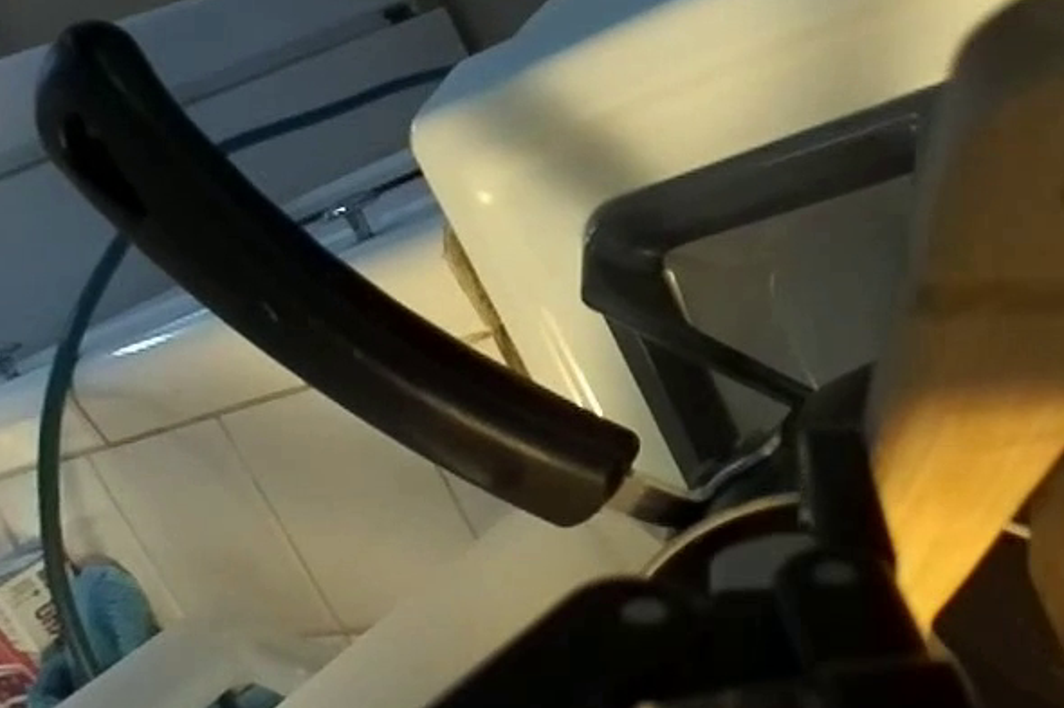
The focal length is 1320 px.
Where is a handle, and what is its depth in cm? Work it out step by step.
Pixel: (493, 427)
Edges: (44, 74), (596, 509)
Size in pixels = √((596 - 44)² + (509 - 74)²) = 703 px
True size ≈ 15.2 cm
Distance from the camera = focal length · true size / size in pixels = 1320 · 15.2 / 703 = 28.5 cm
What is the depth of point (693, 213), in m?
0.388
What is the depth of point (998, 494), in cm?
15.9
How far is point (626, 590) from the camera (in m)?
0.121
